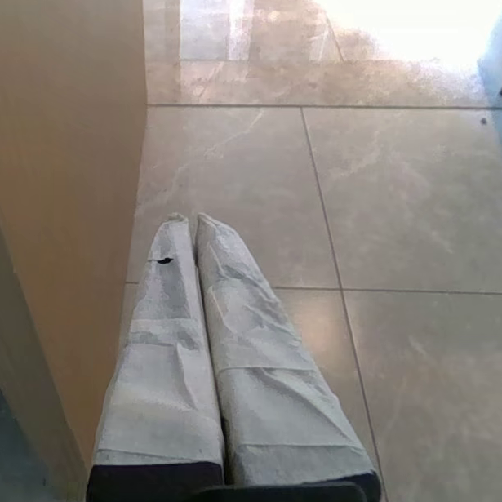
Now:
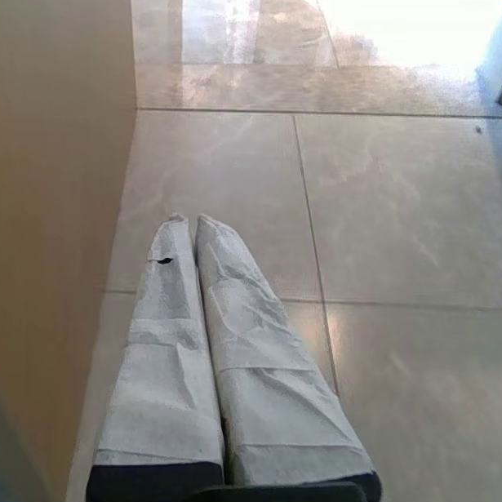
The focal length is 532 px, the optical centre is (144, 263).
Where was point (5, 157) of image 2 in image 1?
[56, 141]
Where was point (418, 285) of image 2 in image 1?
[433, 271]
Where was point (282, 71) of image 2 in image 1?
[288, 66]
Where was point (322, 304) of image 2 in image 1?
[339, 291]
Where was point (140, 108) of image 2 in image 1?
[151, 104]
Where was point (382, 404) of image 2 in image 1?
[404, 386]
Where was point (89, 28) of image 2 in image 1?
[113, 22]
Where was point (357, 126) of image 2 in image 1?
[365, 119]
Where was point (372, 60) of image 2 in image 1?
[376, 55]
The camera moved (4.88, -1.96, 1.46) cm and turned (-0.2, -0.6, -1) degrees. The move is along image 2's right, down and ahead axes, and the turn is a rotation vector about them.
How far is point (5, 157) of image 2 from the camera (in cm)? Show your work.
In image 1: (56, 141)
Lens distortion: small
With the camera's turn undone = (56, 141) rotated by (0.2, 0.6, 1) degrees = (64, 138)
Shift in x = 64 - 5 = 59 px
Pixels from centre = 64 - 144 = -80 px
Depth = (focal length * move right - pixels from centre * move ahead) / shift = (532 * 4.88 - (-80) * 1.46) / 59 = (2596.16 - (-116.8)) / 59 = 2712.96 / 59 = 46.0 cm
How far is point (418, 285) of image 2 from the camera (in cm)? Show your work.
In image 1: (433, 271)
Lens distortion: small
With the camera's turn undone = (433, 271) rotated by (0.2, 0.6, 1) degrees = (440, 274)
Shift in x = 440 - 418 = 22 px
Pixels from centre = 440 - 144 = 296 px
Depth = (focal length * move right - pixels from centre * move ahead) / shift = (532 * 4.88 - 296 * 1.46) / 22 = (2596.16 - 432.16) / 22 = 2164 / 22 = 98.4 cm
